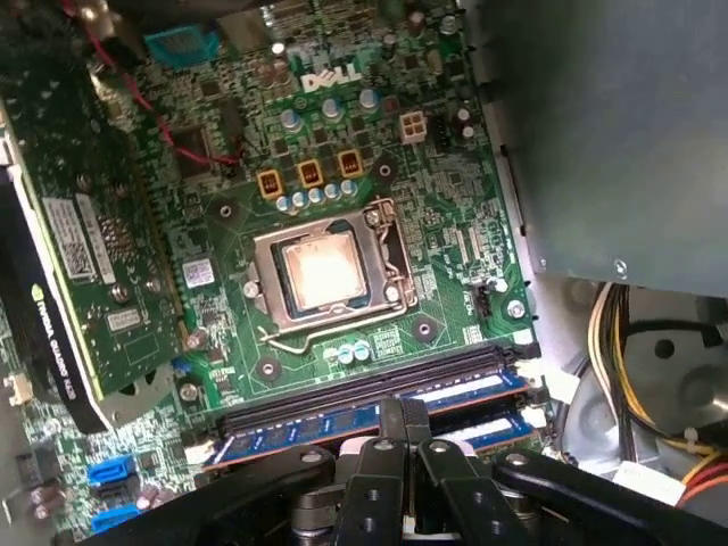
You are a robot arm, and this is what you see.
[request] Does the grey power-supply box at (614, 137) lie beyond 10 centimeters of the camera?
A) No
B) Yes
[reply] B
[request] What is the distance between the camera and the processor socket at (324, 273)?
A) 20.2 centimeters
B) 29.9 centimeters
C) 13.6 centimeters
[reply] A
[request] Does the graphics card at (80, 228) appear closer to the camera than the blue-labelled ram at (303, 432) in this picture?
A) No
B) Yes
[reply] B
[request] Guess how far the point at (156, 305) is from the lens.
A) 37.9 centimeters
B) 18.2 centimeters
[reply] B
